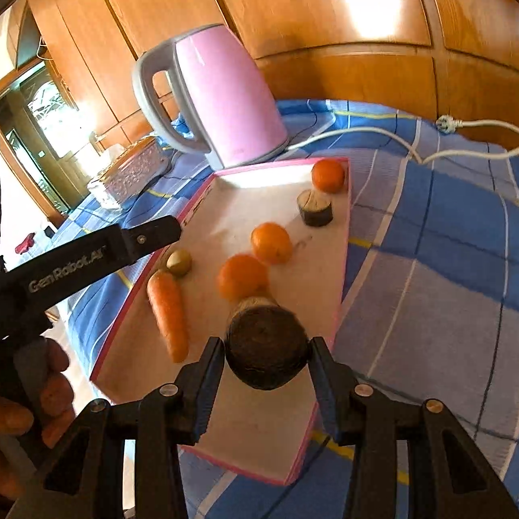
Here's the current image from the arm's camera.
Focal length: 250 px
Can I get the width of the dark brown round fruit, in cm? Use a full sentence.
A grasp on the dark brown round fruit requires a jaw opening of about 3.7 centimeters.
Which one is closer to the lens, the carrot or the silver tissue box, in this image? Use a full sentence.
In the depth comparison of the carrot and the silver tissue box, the closer one is the carrot.
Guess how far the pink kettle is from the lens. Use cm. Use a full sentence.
Along the camera's viewing axis, the pink kettle is 25.8 centimeters out.
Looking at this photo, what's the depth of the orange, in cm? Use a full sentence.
The distance between the camera and the orange comes out to 17.8 centimeters.
